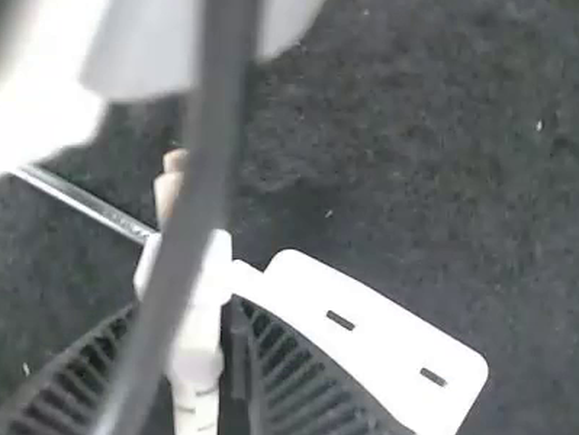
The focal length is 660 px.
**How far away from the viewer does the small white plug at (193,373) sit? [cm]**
11.7 centimeters

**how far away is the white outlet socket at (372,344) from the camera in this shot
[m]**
0.132 meters

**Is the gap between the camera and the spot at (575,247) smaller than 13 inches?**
Yep

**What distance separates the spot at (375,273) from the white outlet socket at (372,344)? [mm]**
25 millimeters

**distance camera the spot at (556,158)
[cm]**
15.8 centimeters

